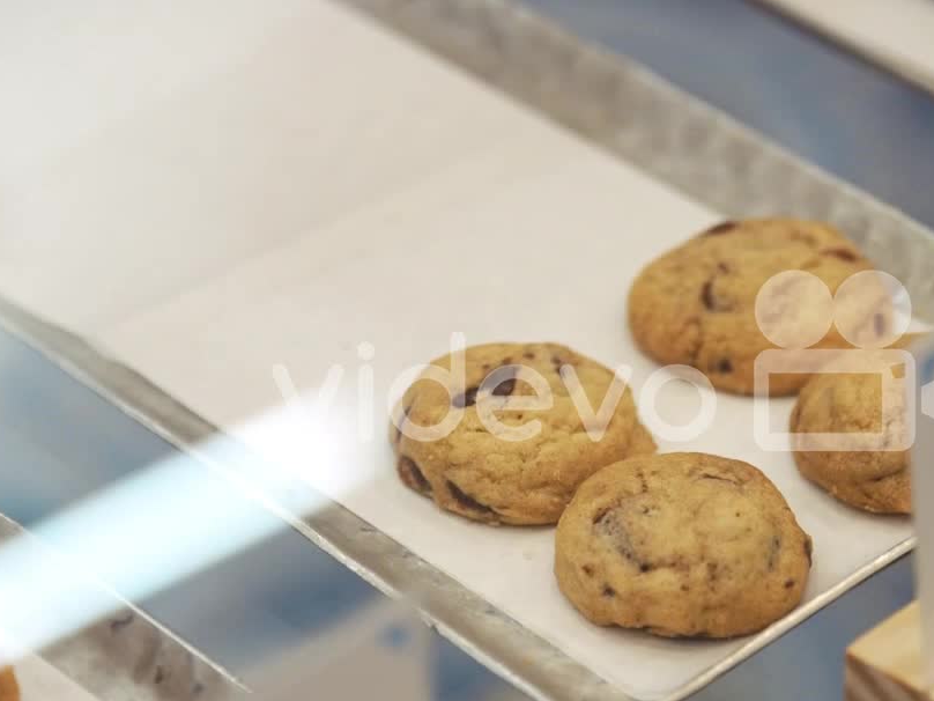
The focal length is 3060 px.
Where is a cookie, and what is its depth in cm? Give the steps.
Position in the image: (513, 432)
Edge pixels: (394, 445), (635, 413)
Size in pixels = √((635 - 394)² + (445 - 413)²) = 243 px
Real size ≈ 6.3 cm
Distance = focal length × real size / size in pixels = 3060 × 6.3 / 243 = 79.3 cm
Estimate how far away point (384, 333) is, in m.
0.86
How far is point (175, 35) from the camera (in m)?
0.98
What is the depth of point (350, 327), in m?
0.86
